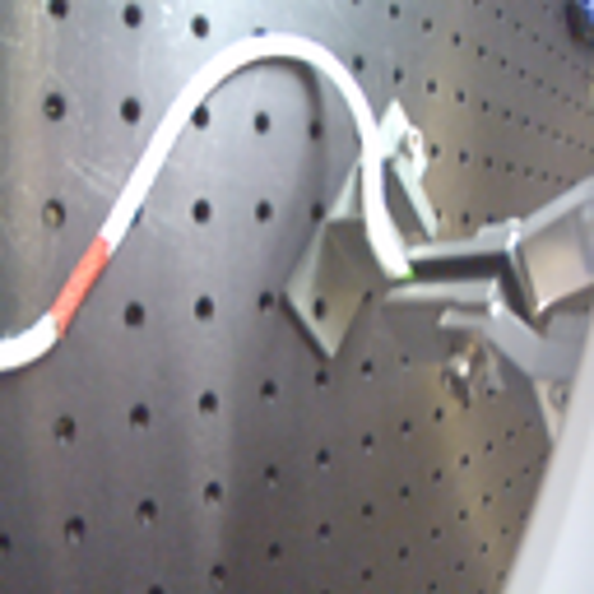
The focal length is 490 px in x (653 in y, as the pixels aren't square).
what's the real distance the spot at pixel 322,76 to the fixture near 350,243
5.2 cm
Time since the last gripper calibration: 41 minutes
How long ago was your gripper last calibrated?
Your gripper was last calibrated 41 minutes ago.
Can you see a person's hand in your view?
No, there is no hand in view.
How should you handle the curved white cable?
Grip gently and avoid kinking it
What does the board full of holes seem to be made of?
Dark grey metal
